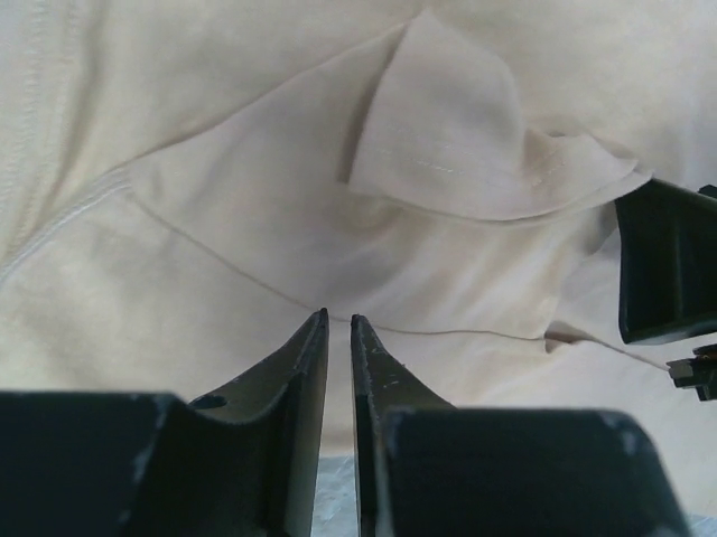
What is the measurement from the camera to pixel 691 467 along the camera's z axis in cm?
40.7

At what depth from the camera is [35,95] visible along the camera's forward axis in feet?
0.433

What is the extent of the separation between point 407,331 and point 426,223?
58 mm

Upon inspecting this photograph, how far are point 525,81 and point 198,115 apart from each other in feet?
0.423

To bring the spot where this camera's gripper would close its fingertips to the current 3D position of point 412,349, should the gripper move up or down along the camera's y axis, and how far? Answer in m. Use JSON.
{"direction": "down", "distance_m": 0.023}

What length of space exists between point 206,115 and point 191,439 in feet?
0.435

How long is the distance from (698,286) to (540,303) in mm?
83

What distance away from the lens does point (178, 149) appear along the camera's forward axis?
5.88 inches

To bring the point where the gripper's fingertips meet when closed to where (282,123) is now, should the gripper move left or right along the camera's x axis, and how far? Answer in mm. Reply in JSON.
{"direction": "left", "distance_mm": 21}

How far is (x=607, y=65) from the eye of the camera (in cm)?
18.6

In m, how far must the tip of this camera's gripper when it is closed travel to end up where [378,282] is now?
0.055

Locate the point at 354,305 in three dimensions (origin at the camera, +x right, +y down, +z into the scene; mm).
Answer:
(-1, 16, 202)

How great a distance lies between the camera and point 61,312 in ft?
0.535

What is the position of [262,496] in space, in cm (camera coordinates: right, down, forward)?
(-1.3, 3.2, 6.2)

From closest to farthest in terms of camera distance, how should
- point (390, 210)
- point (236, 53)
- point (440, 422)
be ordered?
point (440, 422)
point (236, 53)
point (390, 210)

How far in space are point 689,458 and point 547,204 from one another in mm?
356

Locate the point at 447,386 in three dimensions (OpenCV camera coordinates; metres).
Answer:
(0.051, 0.065, 0.248)

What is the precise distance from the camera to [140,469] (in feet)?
0.107

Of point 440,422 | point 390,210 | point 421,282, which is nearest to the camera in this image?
point 440,422

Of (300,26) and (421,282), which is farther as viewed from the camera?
(421,282)

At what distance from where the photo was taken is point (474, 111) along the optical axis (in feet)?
0.573

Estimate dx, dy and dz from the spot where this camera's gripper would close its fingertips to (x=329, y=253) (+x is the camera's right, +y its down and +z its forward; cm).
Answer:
(-0.6, -2.5, 3.7)

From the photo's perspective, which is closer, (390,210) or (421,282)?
(390,210)

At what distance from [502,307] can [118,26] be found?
203mm

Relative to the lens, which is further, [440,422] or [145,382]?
[145,382]

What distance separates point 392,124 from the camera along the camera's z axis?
0.168 meters

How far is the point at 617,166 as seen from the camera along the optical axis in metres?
0.194
